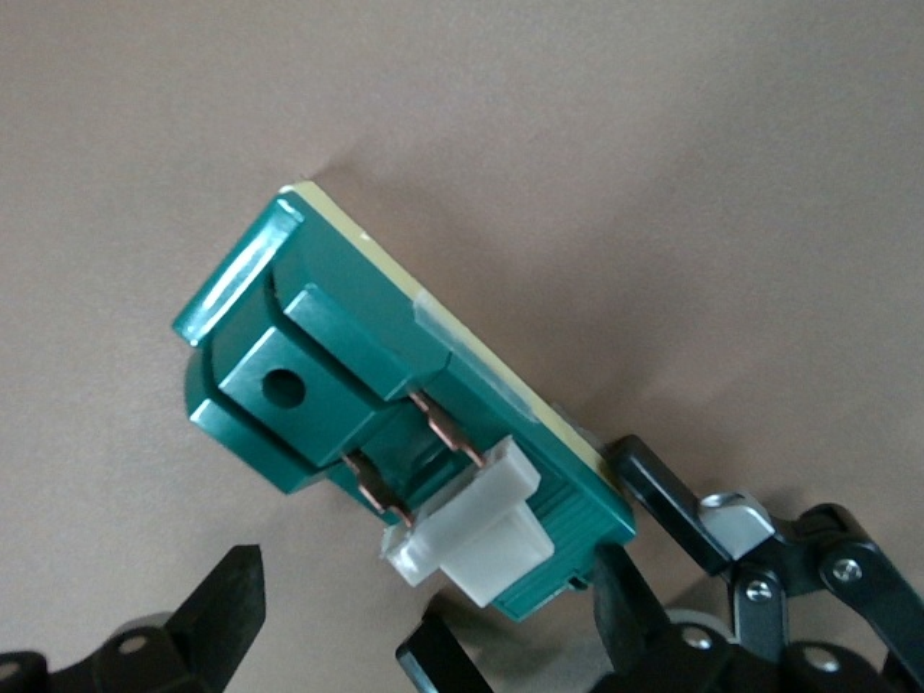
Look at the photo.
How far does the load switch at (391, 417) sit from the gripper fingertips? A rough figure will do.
2 inches
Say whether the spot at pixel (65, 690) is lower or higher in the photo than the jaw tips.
lower
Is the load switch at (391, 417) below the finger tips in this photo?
no
